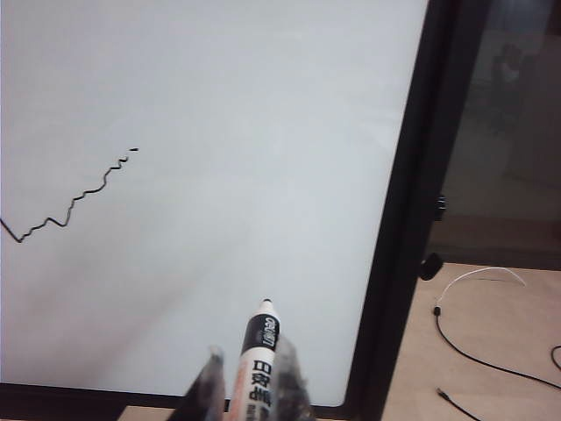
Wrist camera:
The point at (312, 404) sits 39 cm from the camera.
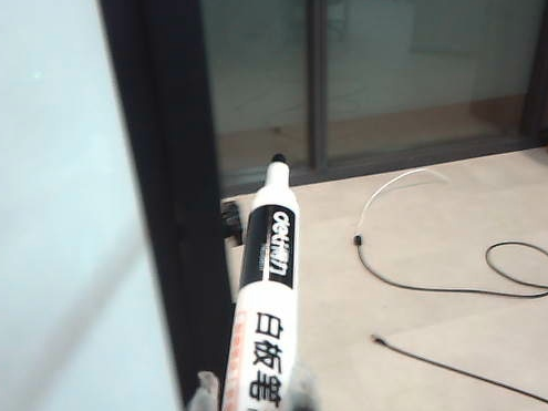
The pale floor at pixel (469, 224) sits 182 cm from the camera.
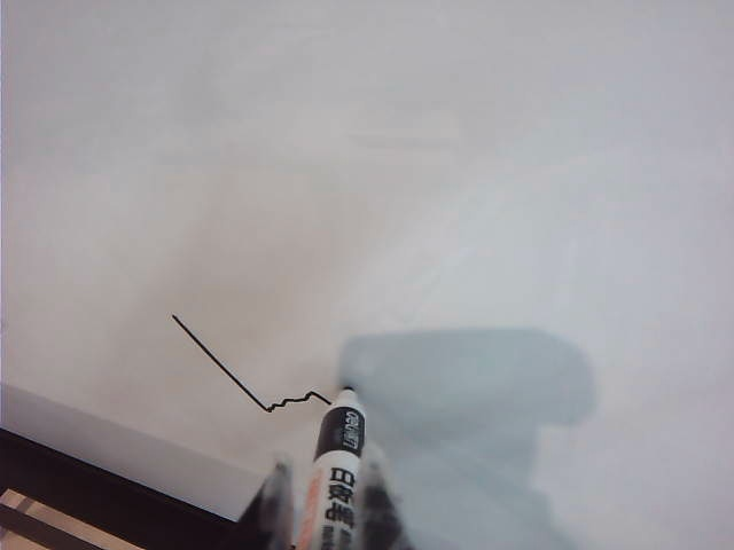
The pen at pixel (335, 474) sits 9 cm from the camera.
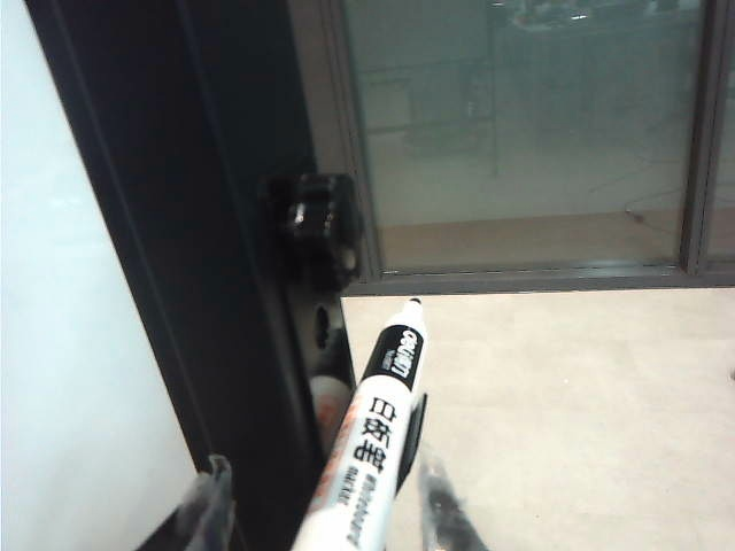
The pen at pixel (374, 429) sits 11 cm from the camera.
